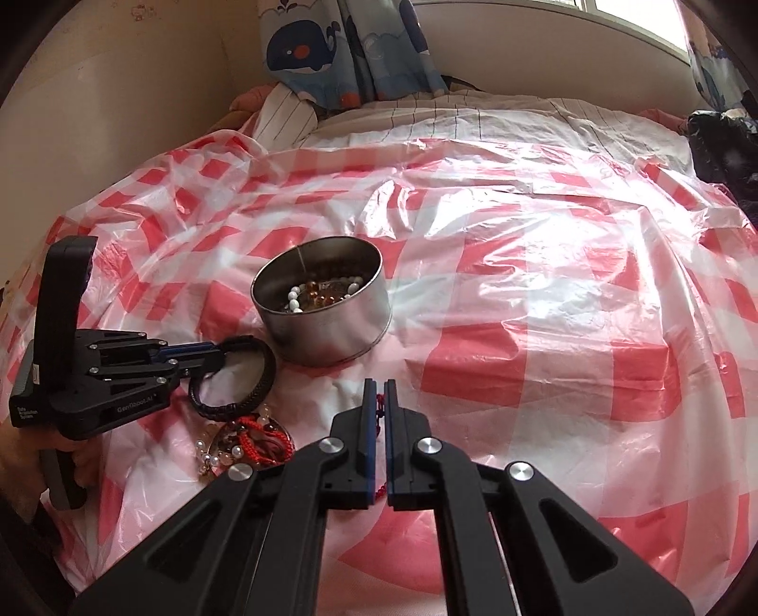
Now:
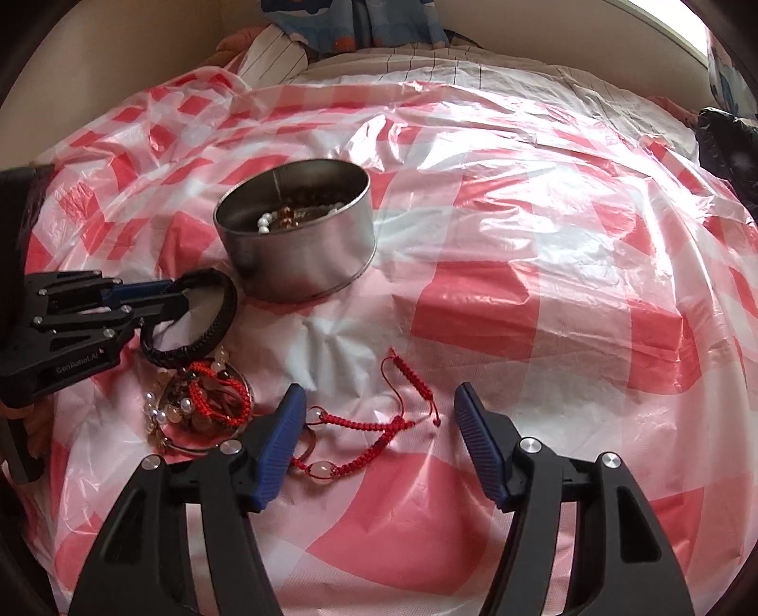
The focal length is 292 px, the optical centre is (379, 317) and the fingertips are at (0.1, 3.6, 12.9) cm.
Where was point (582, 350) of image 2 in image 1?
[565, 393]
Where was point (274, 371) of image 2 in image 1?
[310, 423]
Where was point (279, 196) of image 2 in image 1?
[304, 270]
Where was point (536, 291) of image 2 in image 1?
[524, 347]
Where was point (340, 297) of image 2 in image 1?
[363, 361]
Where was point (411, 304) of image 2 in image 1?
[420, 366]
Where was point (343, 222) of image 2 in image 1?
[362, 300]
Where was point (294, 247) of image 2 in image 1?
[322, 323]
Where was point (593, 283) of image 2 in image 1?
[578, 331]
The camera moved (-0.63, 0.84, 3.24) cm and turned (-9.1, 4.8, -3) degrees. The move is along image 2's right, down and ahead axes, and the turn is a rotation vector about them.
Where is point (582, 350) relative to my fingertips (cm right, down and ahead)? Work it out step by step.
In image 1: (565, 393)
Lens distortion: large, but it mostly cancels out here
Without the rotation = (565, 393) rotated by (9.1, -4.8, 3) degrees = (525, 351)
Parallax in x = 525 - 582 = -57 px
Pixels from centre = 525 - 379 = 146 px
Depth = (focal length · move right - pixels from centre · move ahead) / parallax = (292 · (-0.63) - 146 · 3.24) / (-57) = (-183.96 - 473.04) / (-57) = -657 / (-57) = 11.5 cm
Right of the camera ≈ 9.7 cm
Down from the camera ≈ 1.6 cm
Offset = (right, down, depth) - fingertips = (9.7, 1.6, 11.5) - (0.1, 3.6, 12.9) = (9.6, -2.0, -1.4) cm
Is that point where the fingertips would close? no
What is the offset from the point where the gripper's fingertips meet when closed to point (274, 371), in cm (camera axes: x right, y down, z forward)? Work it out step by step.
In image 1: (310, 423)
Lens distortion: small
Without the rotation = (310, 423) rotated by (9.1, -4.8, 3) degrees = (283, 371)
Parallax in x = 283 - 274 = 9 px, too small to triangulate
Depth by eye ≈ 13.2 cm
Right of the camera ≈ -5.1 cm
Down from the camera ≈ 2.6 cm
Offset = (right, down, depth) - fingertips = (-5.1, 2.6, 13.2) - (0.1, 3.6, 12.9) = (-5.2, -1.0, 0.3) cm
Is that point where the fingertips would close? no
